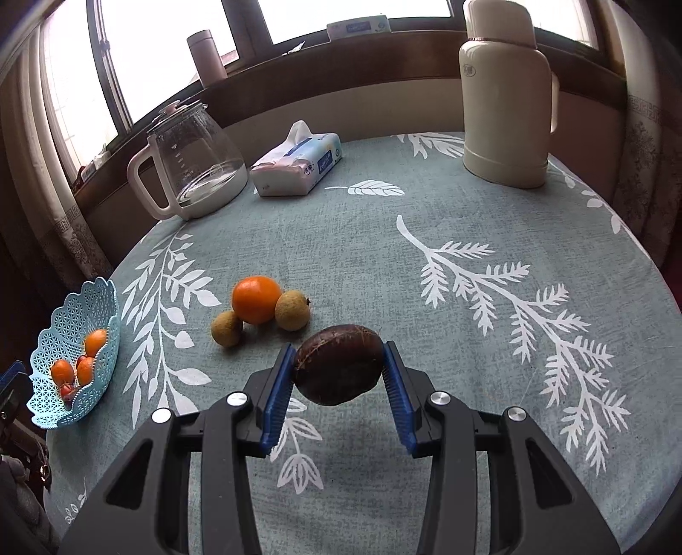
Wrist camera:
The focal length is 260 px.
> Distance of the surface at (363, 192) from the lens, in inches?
11.8 in, roughly.
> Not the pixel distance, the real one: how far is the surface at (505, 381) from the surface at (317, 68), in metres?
Around 0.583 m, point to point.
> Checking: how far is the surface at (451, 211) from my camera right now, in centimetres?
Roughly 23.8 cm.
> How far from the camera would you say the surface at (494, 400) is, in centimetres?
Approximately 12.1 cm.
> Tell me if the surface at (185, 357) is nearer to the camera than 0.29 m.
Yes
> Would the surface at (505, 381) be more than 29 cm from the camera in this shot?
No
